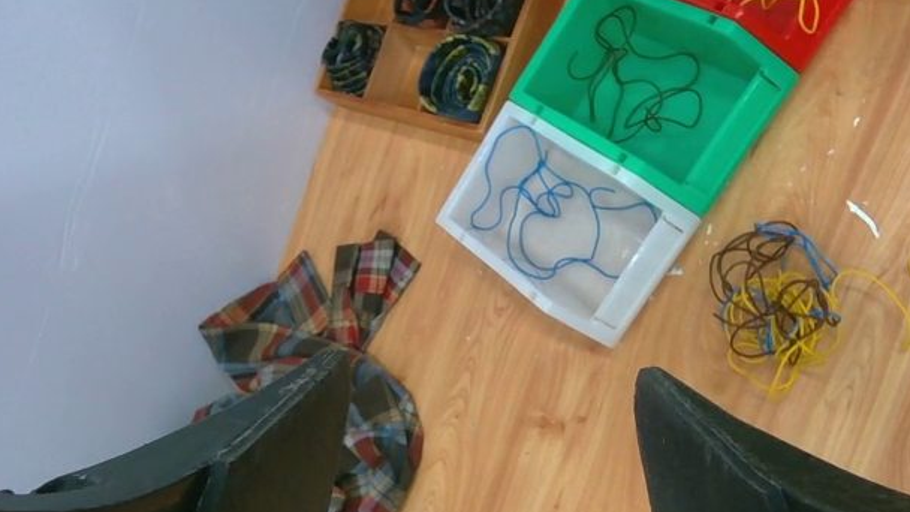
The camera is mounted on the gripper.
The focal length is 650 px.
[INFO] the white bin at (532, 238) depth from viewpoint: 59.0 cm
[INFO] the white bin left or right of hand: Right
